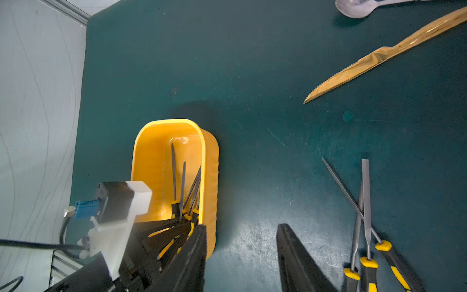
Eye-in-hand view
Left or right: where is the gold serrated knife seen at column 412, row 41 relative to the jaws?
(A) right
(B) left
A

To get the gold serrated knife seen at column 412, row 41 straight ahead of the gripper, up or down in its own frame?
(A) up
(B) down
A

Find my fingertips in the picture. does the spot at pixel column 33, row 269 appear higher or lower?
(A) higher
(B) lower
B

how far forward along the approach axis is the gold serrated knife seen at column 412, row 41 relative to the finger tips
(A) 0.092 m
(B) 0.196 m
B

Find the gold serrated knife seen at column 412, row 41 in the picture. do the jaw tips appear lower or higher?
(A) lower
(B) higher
A

